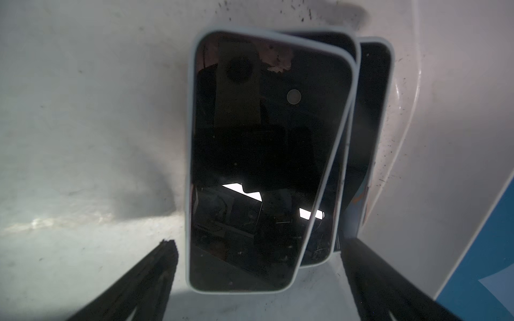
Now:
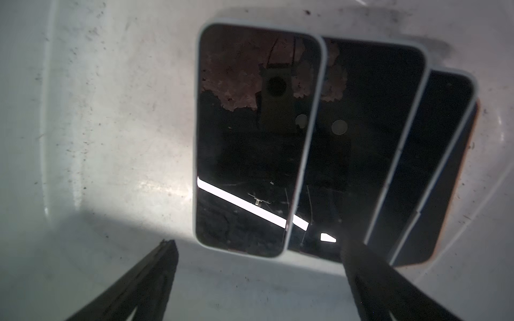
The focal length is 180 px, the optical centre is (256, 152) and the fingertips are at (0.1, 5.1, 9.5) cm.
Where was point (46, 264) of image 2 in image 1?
out of view
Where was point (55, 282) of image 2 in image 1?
out of view
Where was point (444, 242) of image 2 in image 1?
[368, 205]
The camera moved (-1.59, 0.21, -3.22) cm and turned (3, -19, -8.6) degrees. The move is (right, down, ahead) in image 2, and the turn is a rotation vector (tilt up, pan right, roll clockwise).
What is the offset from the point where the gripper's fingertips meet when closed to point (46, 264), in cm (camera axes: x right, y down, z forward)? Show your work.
Match in image 1: out of view, so can't triangulate
Estimated depth ≈ 12.2 cm
Right of the camera ≈ -14.2 cm
Down from the camera ≈ 7.1 cm
Offset = (right, down, depth) - fingertips = (-14.2, 7.1, 12.2) - (0.1, 5.1, 9.5) = (-14.3, 2.0, 2.7) cm
Is that point where the fingertips would close? no
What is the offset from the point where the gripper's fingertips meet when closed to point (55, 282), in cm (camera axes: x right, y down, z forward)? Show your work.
Match in image 1: out of view, so can't triangulate
Estimated depth ≈ 12.1 cm
Right of the camera ≈ -13.5 cm
Down from the camera ≈ 8.2 cm
Offset = (right, down, depth) - fingertips = (-13.5, 8.2, 12.1) - (0.1, 5.1, 9.5) = (-13.6, 3.1, 2.6) cm
Is that point where the fingertips would close? no
